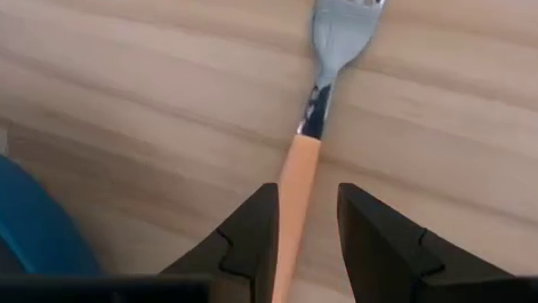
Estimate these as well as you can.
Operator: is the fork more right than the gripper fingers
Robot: yes
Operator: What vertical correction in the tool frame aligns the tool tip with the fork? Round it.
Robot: 2 inches up
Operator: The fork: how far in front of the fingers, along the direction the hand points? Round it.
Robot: 2 inches
